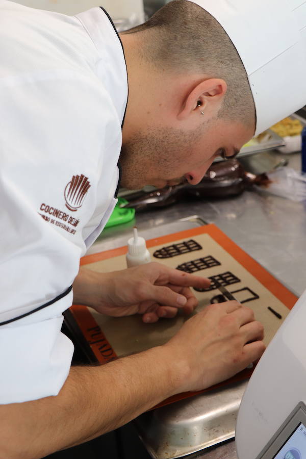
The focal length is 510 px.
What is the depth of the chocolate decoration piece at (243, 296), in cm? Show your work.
Opposite edges: (230, 293), (259, 298)
Physical span ≈ 5.8 cm
Span in pixels = √((259 − 230)² + (298 − 293)²) = 29 px
Distance from the camera = focal length × physical span ÷ span in pixels = 510 × 5.8 ÷ 29 = 102.0 cm
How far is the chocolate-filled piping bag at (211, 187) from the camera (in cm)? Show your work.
Opposite edges: (122, 206), (268, 177)
Physical span ≈ 39.4 cm
Span in pixels = √((268 − 122)² + (206 − 177)²) = 149 px
Distance from the camera = focal length × physical span ÷ span in pixels = 510 × 39.4 ÷ 149 = 134.9 cm
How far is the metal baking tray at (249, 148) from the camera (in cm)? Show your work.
Opposite edges: (214, 162), (276, 133)
Physical span ≈ 20.0 cm
Span in pixels = √((276 − 214)² + (162 − 133)²) = 68 px
Distance from the camera = focal length × physical span ÷ span in pixels = 510 × 20.0 ÷ 68 = 150.0 cm
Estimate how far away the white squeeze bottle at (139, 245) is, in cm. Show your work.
Opposite edges: (135, 227), (135, 266)
Physical span ≈ 8.1 cm
Span in pixels = 266 − 227 = 39 px
Distance from the camera = focal length × physical span ÷ span in pixels = 510 × 8.1 ÷ 39 = 105.9 cm
